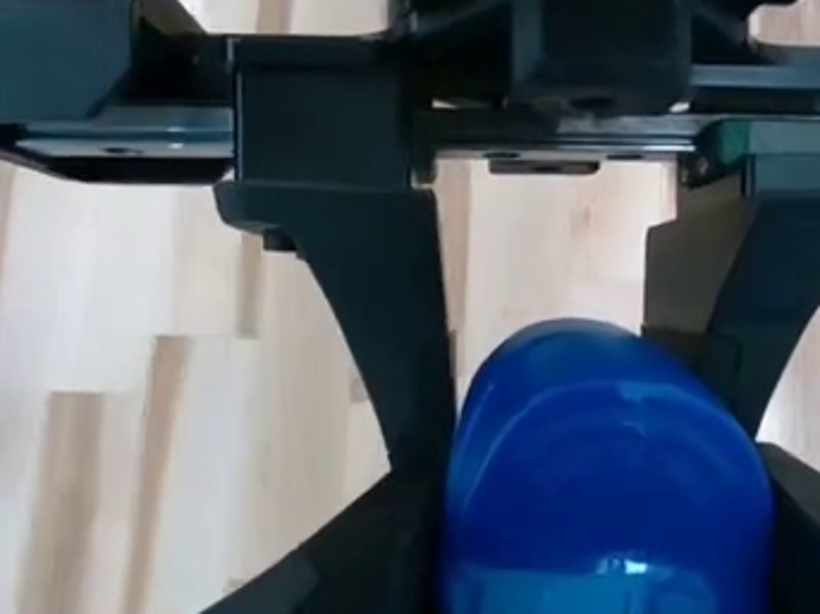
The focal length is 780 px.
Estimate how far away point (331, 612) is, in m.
0.06
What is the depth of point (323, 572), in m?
0.07
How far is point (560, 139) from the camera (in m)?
0.12
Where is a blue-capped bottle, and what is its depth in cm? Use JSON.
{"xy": [610, 493], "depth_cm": 8.2}
